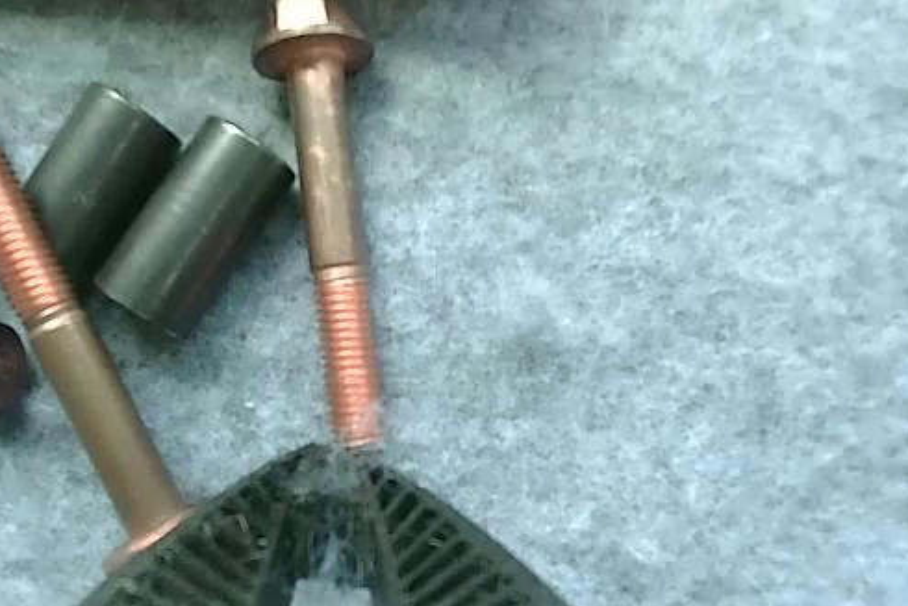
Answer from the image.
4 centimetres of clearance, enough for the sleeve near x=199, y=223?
yep
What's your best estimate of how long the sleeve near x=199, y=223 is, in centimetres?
3.4
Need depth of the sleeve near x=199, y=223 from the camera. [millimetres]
136
